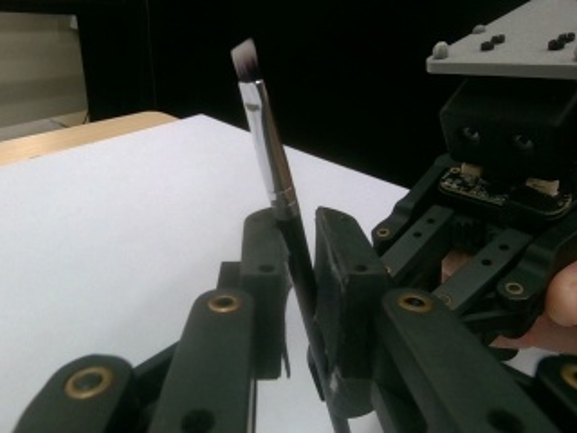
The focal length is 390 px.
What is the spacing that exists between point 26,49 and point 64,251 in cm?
148.2

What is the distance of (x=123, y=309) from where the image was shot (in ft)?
0.795

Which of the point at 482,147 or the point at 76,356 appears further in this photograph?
the point at 76,356

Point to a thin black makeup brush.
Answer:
[274, 181]

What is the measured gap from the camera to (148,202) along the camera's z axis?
357 mm

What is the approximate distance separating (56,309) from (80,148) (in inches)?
9.84

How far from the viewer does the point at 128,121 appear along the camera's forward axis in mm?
578

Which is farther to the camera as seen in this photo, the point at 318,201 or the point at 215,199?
the point at 318,201

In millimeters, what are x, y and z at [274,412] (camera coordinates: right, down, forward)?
(-8, 104, 208)

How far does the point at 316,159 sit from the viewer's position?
52.9cm

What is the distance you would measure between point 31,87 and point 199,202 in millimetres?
1464

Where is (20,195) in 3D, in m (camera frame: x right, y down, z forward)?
(-0.234, -0.018, 0.322)

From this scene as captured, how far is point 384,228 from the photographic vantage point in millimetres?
176

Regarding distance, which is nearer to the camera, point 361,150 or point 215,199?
point 215,199

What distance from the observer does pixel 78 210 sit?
32.2cm

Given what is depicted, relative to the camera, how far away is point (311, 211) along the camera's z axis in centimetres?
40.2

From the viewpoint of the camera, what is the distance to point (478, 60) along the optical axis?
0.150 metres

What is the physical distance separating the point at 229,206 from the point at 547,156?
0.909 ft
